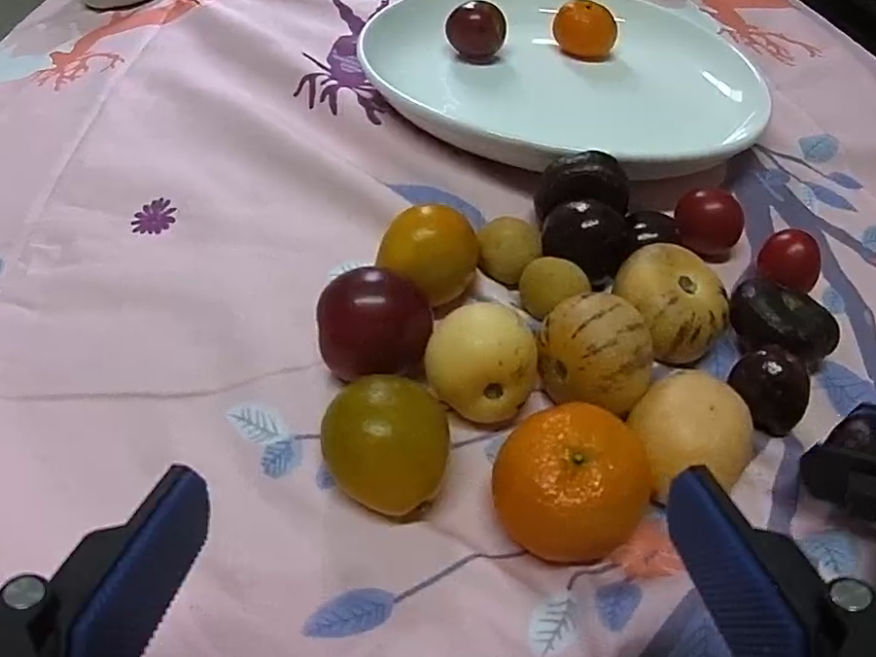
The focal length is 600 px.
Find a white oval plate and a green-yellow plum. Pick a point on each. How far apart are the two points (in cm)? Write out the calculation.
White oval plate: at (631, 114), depth ≈ 33.4 cm
Green-yellow plum: at (385, 444), depth ≈ 16.2 cm
Offset in the image plane ≈ 20.1 cm
Depth offset = 33.4 − 16.2 = 17.2 cm
Distance = √(offset in the image plane² + depth offset²) = √(20.1² + 17.2²) = 26.5 cm
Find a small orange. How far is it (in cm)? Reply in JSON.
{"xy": [584, 26], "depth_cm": 36.4}
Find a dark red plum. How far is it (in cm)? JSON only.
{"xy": [475, 29], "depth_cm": 35.2}
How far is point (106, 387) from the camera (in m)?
0.208
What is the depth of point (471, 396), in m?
0.185
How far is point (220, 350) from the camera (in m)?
0.221
